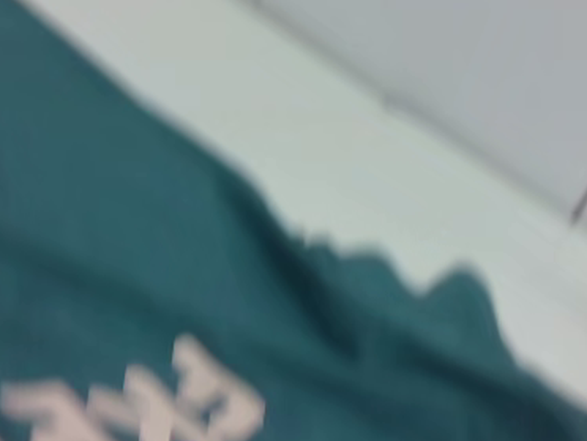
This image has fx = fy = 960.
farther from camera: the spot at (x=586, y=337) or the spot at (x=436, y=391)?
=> the spot at (x=586, y=337)
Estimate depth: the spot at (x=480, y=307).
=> 53.4 centimetres
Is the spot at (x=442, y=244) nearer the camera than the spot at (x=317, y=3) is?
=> yes
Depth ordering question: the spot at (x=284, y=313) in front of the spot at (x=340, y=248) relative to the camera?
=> yes
